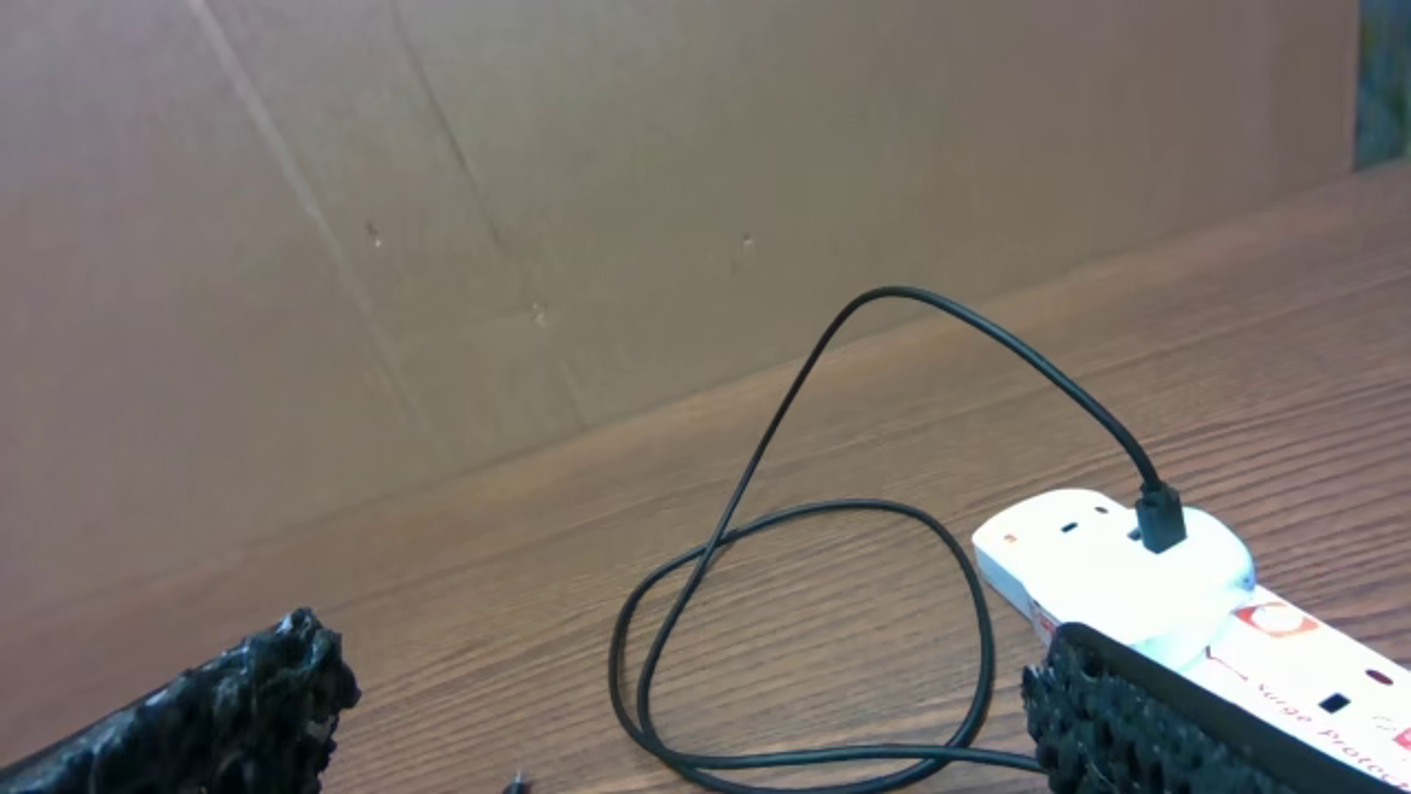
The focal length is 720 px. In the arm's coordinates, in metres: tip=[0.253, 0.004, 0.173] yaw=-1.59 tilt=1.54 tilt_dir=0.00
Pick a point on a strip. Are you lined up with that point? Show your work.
Strip: pixel (1116, 561)
Spot straight below the gripper: below the image
Offset right in the image ≈ 0.106 m
Offset up in the image ≈ 0.131 m
Image right, in the arm's axes = (cos(yaw), sin(yaw)) = (cos(-1.59), sin(-1.59)) = (-0.019, -1.000)
Image up, in the arm's axes = (-sin(yaw), cos(yaw)) = (1.000, -0.019)
Move = offset right × image right + offset up × image up = 0.106 × (-0.019, -1.000) + 0.131 × (1.000, -0.019) = (0.129, -0.108) m
Target = tip + move = (0.253, 0.004) + (0.129, -0.108) = (0.382, -0.104) m
Length of the move = √(0.129² + (-0.108)²) = 0.168 m
Lined up (within 0.02 m)? 0.168 ≥ 0.02, so no
